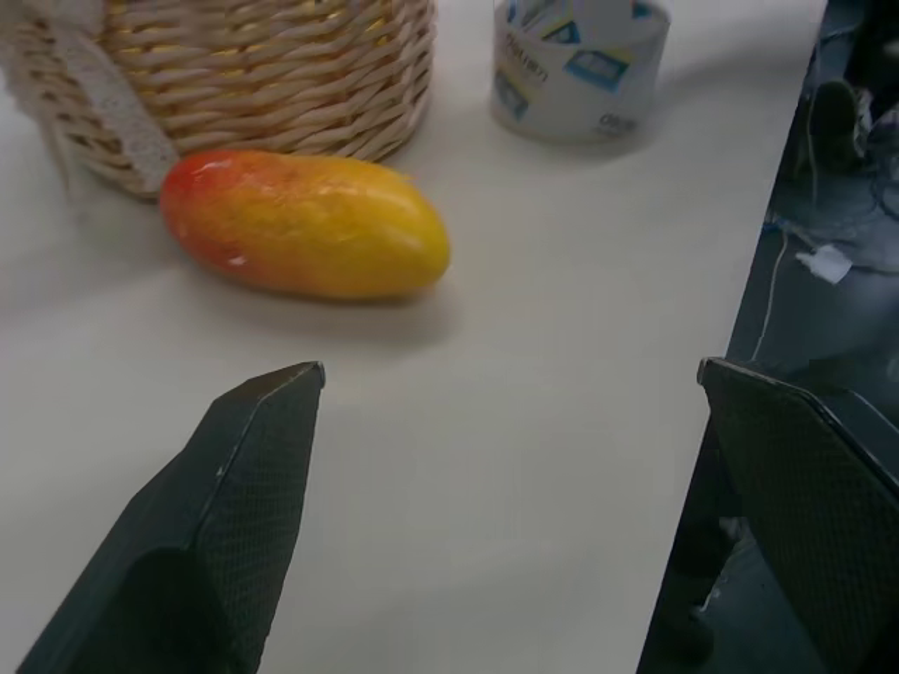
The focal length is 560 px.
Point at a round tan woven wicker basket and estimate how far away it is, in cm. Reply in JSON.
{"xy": [254, 77], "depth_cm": 20.5}
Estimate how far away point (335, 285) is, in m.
0.194
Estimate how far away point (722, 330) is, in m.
0.208
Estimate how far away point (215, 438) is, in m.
0.069
